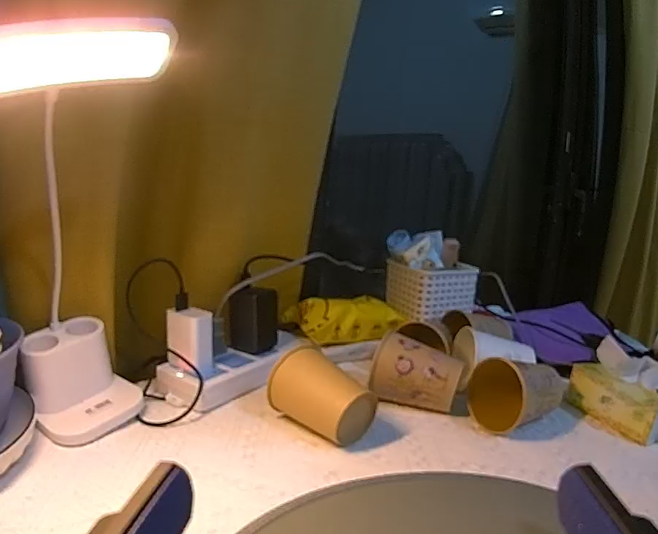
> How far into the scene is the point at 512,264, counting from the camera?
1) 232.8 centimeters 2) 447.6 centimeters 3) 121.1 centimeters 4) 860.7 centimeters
3
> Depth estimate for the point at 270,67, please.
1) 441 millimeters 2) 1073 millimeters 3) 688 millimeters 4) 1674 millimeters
1
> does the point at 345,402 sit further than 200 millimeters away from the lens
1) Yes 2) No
1
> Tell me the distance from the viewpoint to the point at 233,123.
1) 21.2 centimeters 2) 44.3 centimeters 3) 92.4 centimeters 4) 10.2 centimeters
2
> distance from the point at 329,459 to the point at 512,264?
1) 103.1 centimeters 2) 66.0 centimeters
1
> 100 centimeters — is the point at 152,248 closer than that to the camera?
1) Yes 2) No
1
